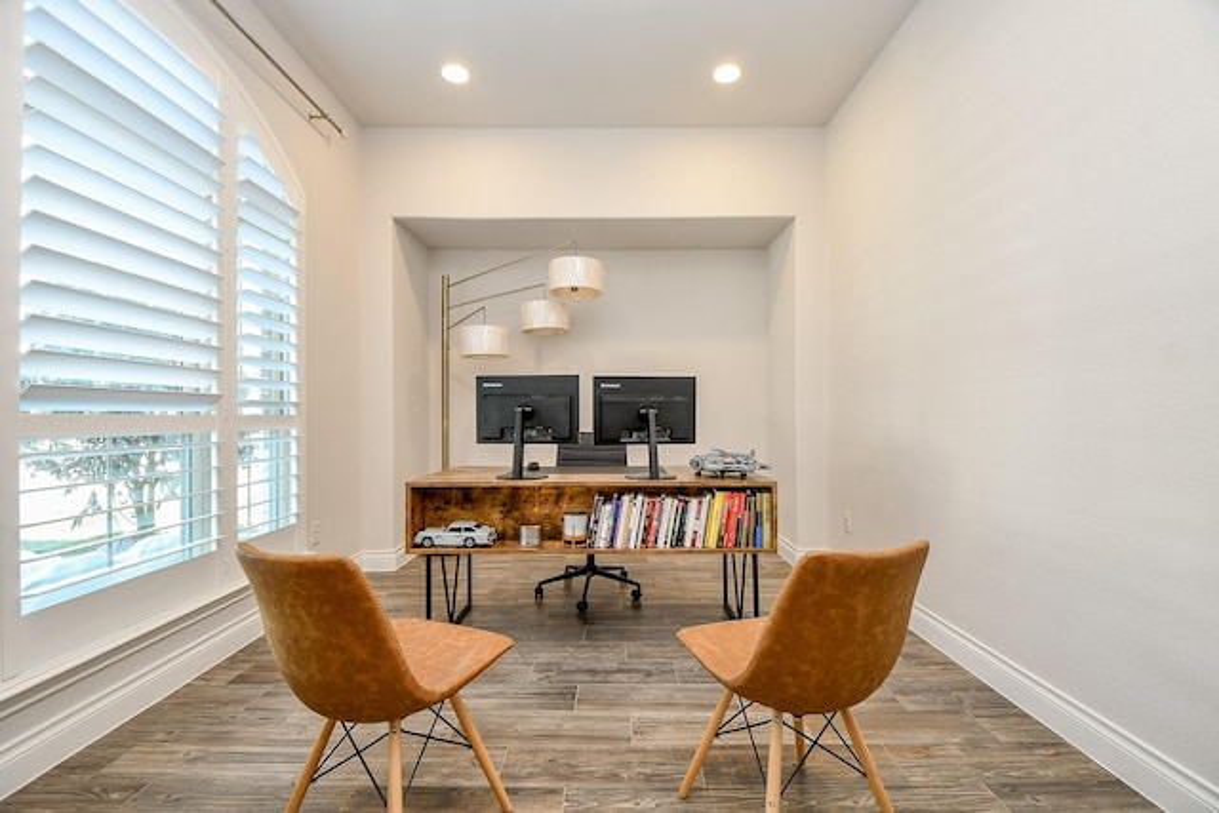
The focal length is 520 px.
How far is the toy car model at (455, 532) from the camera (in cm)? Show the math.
Endpoints: (414, 535), (497, 535)
Real size ≈ 40.1 cm
Size in the image = 497 − 414 = 83 px
Depth = focal length × real size ÷ size in the image = 520 × 40.1 ÷ 83 = 251.2 cm
